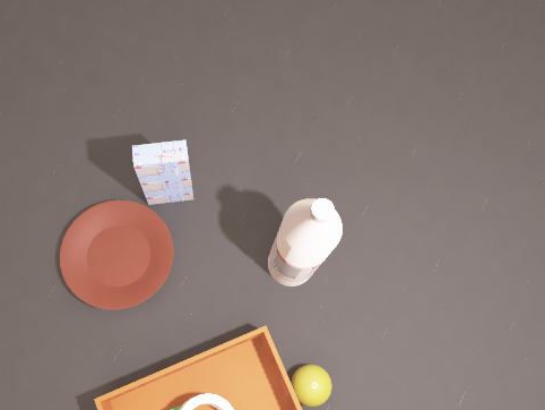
Prompt: How far back is the box near (163,171) relative to the bottle near (304,240), as seen by the camera? A rough figure will do.
Response: 127 mm

Prompt: Judging by depth only, is pixel (251,107) nearer to the viewer than the plate near (117,255)?
Response: nope

Prompt: Compute the depth of pixel (323,241) in camera coordinates. A rough figure will do.
Response: 710 mm

Prompt: Say the depth of pixel (239,373). A rough figure will do.
Response: 878 mm

Prompt: i need the depth for pixel (179,131)
A rough figure will do.
Response: 1029 mm

